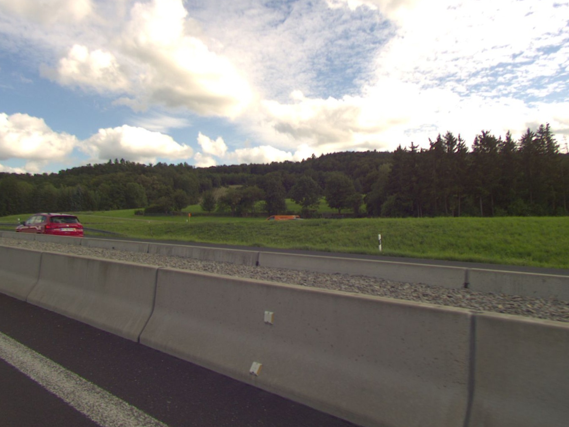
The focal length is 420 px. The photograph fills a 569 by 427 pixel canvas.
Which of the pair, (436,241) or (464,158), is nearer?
(436,241)

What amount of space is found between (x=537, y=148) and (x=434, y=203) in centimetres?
2123

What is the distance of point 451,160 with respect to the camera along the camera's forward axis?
73.6 metres

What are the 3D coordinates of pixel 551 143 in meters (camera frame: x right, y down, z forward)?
(46.85, -12.00, 73.65)

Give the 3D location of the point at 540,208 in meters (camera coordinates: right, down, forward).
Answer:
(43.43, -0.81, 71.36)

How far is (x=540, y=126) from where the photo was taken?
73.8m

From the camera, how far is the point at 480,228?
23.8 m

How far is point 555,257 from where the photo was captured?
59.3 feet

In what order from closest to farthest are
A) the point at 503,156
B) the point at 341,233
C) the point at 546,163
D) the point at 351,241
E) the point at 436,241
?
the point at 436,241
the point at 351,241
the point at 341,233
the point at 546,163
the point at 503,156

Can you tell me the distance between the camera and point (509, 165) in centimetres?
7347

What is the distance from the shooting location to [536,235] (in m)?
21.0

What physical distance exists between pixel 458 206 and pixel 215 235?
57.5 m

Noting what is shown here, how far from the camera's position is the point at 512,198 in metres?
71.7

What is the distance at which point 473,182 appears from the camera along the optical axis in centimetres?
7389

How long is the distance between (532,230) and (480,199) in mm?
60809

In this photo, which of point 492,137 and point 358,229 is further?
point 492,137

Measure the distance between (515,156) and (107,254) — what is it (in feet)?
255

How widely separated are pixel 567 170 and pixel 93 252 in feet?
292

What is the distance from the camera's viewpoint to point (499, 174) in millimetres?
74956

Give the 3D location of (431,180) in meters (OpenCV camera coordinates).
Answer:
(26.65, -5.73, 76.08)

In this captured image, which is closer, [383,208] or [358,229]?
[358,229]

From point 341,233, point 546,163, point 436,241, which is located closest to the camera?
point 436,241

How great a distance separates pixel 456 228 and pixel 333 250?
842cm
